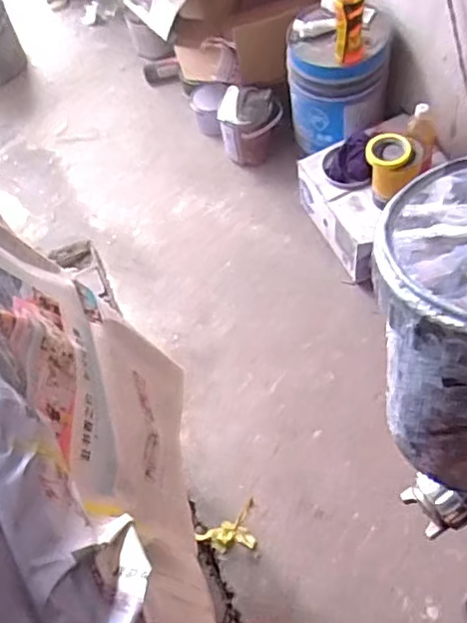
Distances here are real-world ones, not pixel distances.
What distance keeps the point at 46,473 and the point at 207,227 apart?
133.1 cm

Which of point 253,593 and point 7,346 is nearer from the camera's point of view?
point 7,346

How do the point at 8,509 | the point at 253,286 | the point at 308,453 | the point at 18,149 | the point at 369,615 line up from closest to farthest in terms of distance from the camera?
the point at 8,509 < the point at 369,615 < the point at 308,453 < the point at 253,286 < the point at 18,149

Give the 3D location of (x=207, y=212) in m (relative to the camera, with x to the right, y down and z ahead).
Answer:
(-0.078, -0.295, 1.806)

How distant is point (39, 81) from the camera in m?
2.274

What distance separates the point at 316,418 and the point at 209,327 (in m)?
0.377

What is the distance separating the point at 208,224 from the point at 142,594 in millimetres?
1392

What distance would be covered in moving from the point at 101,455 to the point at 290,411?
778 mm

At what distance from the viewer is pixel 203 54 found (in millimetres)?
1769

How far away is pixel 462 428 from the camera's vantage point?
0.220 metres

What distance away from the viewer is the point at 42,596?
0.412 meters

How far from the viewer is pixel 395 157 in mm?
1363

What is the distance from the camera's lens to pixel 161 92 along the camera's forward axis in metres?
2.121

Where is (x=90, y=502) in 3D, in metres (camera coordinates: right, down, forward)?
(-0.153, 0.204, 0.623)

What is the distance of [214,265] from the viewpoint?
166.1cm

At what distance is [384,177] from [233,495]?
801mm

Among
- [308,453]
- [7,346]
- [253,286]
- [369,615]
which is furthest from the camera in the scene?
[253,286]

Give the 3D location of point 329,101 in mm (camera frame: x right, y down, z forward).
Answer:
(254, -548, 1587)

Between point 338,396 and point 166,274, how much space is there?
0.595 metres

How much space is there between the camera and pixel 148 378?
92.7 centimetres

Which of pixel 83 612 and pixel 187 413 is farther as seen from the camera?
pixel 187 413

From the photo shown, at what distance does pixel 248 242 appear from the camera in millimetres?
1693

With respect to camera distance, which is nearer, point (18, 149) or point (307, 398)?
point (307, 398)
